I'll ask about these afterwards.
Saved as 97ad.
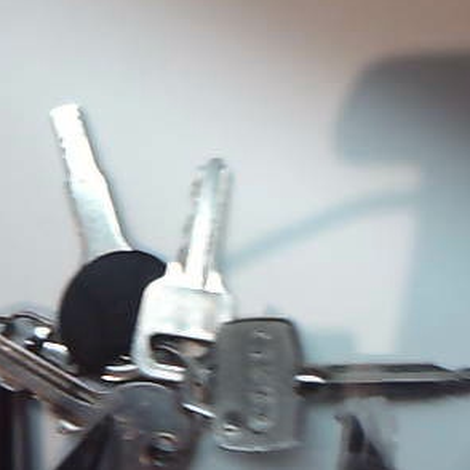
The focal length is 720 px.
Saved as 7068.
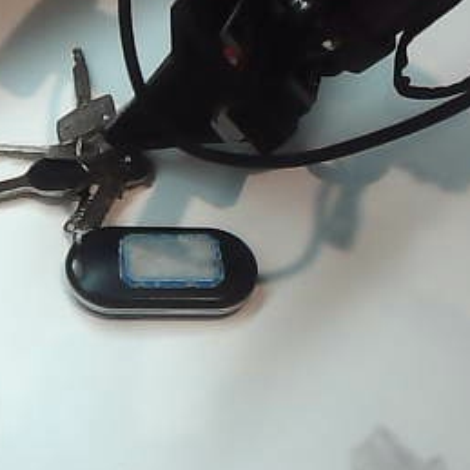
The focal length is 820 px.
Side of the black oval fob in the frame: left.
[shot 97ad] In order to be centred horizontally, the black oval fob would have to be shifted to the right.
